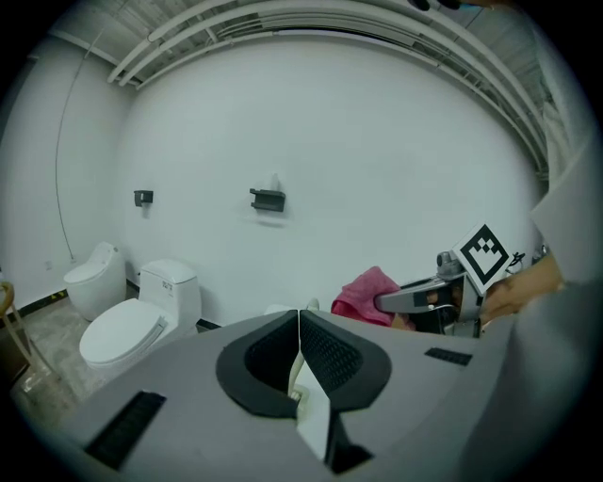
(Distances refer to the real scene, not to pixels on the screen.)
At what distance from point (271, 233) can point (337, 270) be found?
40.3 centimetres

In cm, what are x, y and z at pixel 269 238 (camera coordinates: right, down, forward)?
(-16.0, -1.9, 73.9)

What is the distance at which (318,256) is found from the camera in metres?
0.735

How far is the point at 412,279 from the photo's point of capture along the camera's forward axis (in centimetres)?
71.2

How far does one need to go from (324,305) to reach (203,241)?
0.829m

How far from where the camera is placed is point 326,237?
2.339 feet

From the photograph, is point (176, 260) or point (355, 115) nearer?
point (355, 115)

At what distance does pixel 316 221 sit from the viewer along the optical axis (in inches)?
27.63

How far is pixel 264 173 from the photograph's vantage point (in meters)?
0.675

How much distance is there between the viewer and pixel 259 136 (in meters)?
0.632

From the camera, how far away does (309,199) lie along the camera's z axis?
683 millimetres

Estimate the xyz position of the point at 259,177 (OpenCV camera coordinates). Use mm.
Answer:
(-209, -336, 680)

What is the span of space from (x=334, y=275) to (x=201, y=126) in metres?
1.217

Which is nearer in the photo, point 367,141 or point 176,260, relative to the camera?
point 367,141

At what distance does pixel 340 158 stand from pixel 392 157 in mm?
284

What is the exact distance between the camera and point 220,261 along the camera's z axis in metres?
0.795
